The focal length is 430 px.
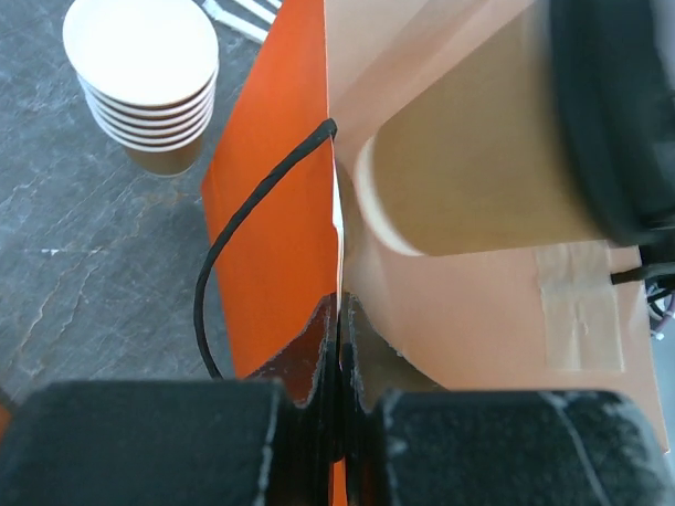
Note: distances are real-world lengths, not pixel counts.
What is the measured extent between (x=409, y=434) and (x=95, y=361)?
0.399 m

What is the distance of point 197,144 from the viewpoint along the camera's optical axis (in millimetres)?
369

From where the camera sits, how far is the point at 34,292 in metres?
0.362

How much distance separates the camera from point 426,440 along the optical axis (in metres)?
0.031

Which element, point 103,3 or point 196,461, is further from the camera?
point 103,3

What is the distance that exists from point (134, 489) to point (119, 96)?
0.921ft

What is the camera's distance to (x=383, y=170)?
0.584 ft

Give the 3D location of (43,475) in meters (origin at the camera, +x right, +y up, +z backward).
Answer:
(-0.020, -0.015, -0.030)

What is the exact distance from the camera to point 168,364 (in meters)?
0.378

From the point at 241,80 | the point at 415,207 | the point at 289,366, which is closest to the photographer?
the point at 289,366

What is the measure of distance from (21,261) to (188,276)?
5.27 inches

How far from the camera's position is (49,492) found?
0.097 feet

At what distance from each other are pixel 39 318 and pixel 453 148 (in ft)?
1.209

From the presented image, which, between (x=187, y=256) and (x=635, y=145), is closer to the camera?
(x=635, y=145)

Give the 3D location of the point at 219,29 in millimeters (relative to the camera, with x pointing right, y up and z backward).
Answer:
(-126, 239, -460)

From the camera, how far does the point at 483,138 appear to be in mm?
132

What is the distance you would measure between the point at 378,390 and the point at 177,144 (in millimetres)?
303

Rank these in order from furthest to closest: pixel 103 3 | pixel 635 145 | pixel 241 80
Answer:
1. pixel 241 80
2. pixel 103 3
3. pixel 635 145

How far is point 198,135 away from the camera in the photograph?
0.341 meters

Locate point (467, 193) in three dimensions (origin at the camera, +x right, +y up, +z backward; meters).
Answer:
(0.044, 0.020, -0.145)

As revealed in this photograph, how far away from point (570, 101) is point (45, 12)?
0.494 meters

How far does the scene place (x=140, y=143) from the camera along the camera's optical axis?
315 millimetres

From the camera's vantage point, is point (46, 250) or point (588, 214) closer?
point (588, 214)
